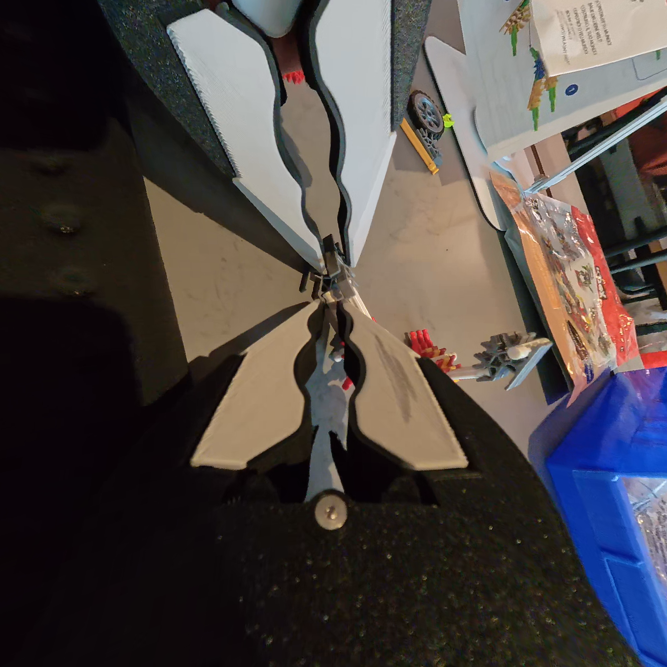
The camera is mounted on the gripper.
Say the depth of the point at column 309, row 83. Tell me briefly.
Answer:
Roughly 107 millimeters from the viewpoint.
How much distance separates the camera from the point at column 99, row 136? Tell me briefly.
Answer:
Estimated at 102 millimeters.
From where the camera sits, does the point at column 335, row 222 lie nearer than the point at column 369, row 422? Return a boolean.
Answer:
false
